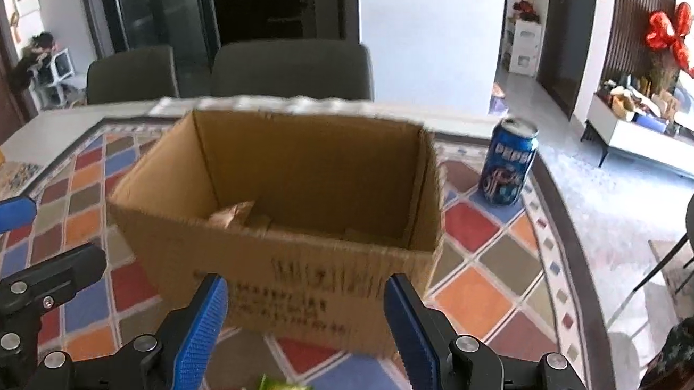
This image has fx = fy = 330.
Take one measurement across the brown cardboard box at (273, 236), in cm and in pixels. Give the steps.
Physical size ~ 19.0 cm
Endpoints: (263, 332), (286, 115)
Apparent size = sqrt((286 - 263)**2 + (332 - 115)**2) = 218 px
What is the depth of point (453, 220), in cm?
36.7
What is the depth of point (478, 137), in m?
0.509
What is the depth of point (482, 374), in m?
0.061
